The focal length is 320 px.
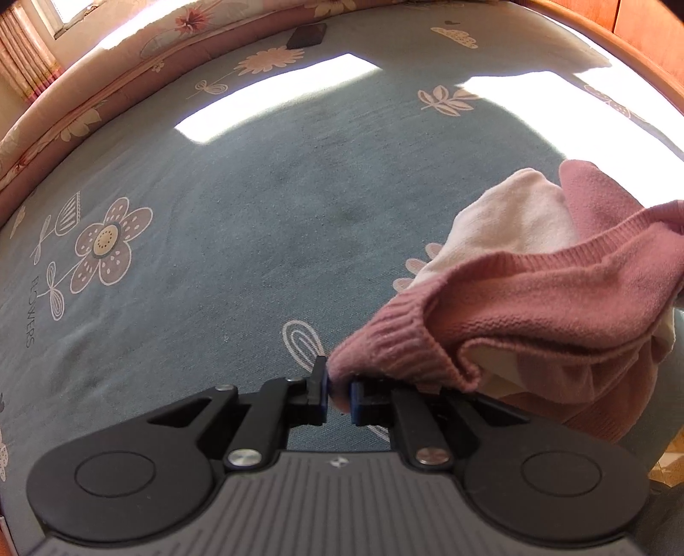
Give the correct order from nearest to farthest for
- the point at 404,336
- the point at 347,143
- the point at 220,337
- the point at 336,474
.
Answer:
the point at 336,474
the point at 404,336
the point at 220,337
the point at 347,143

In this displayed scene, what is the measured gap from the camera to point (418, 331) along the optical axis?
8.2cm

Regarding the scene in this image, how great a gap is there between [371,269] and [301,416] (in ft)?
0.650

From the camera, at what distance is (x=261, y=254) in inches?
12.12

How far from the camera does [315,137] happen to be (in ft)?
1.223

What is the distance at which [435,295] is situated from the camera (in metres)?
0.087

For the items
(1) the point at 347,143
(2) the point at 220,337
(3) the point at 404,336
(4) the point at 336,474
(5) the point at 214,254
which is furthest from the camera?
(1) the point at 347,143

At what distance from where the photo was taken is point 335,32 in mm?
545

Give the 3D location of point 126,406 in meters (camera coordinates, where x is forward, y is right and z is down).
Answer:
(0.257, -0.217, 0.120)

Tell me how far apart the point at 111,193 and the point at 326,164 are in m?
0.366

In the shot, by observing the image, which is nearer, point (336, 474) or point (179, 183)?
point (336, 474)

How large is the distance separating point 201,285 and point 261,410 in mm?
256

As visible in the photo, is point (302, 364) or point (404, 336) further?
point (302, 364)

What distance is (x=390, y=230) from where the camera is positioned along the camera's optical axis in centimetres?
29.5

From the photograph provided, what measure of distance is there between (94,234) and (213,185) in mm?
221

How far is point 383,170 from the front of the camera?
1.084 ft

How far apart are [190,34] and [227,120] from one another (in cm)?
37.2

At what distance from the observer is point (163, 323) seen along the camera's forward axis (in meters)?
0.292

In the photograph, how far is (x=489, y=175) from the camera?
0.313 metres

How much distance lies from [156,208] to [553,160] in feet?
1.709

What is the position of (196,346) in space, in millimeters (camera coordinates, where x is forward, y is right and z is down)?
(276, -134, 53)

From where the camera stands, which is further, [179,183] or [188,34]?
[188,34]

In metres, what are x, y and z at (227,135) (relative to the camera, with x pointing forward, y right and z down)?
(0.406, -0.162, -0.223)
